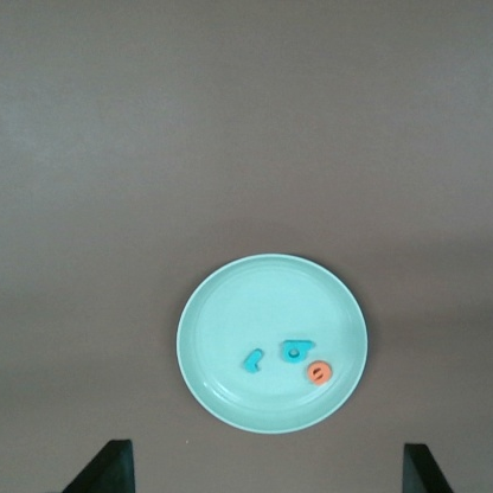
teleop here, will the blue plate fit between the pads at 38 centimeters open? True or false?

true

